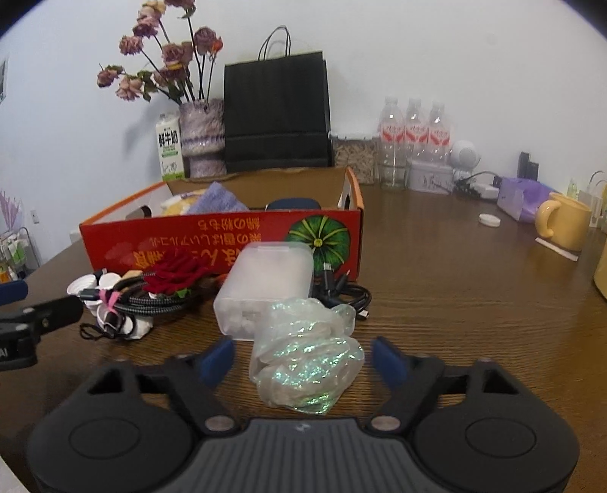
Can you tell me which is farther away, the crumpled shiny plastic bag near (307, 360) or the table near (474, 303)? the table
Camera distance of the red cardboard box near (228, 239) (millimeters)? 247 millimeters
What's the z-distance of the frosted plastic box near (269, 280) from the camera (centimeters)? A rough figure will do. 20 centimeters
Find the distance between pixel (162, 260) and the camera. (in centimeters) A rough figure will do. 21 centimeters
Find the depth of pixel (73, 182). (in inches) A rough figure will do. 34 inches
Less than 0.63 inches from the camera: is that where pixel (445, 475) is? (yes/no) no
